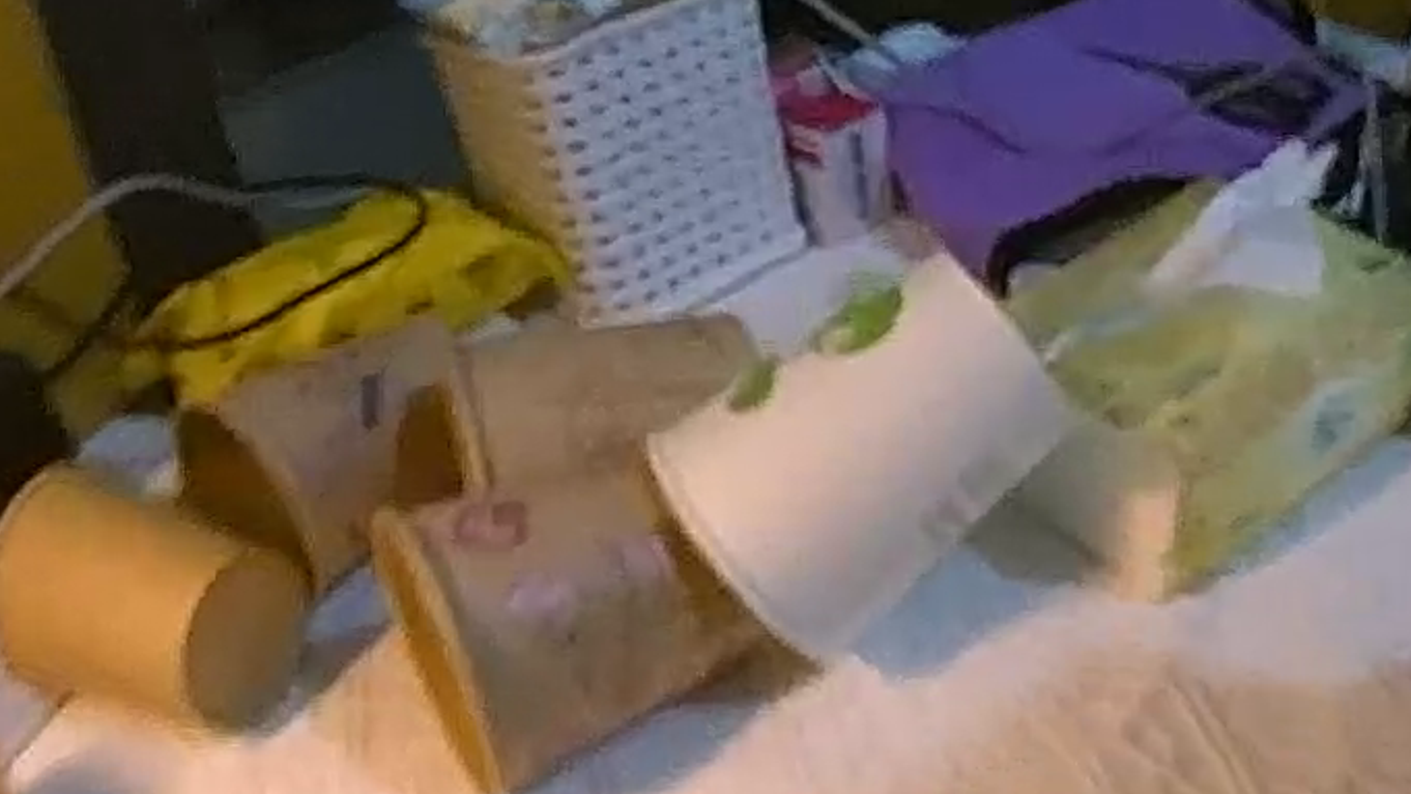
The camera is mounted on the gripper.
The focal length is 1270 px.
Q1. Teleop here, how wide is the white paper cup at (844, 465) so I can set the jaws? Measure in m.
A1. About 0.057 m

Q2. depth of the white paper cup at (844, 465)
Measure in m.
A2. About 0.272 m

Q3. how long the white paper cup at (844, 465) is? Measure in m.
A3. About 0.083 m

